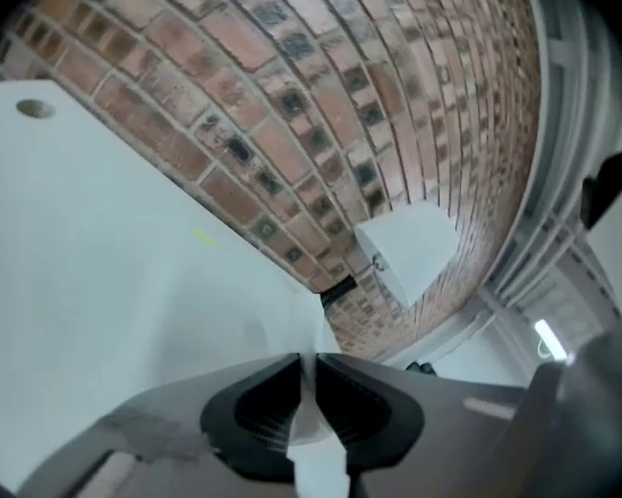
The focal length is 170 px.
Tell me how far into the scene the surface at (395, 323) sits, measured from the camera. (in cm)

114.3 centimeters

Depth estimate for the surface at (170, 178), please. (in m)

0.229 meters

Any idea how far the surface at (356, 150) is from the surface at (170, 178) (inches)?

13.4 inches

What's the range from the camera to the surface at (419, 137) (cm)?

33.8 centimeters

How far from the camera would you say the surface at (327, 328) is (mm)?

436 millimeters

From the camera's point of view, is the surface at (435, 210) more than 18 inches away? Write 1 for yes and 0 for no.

0

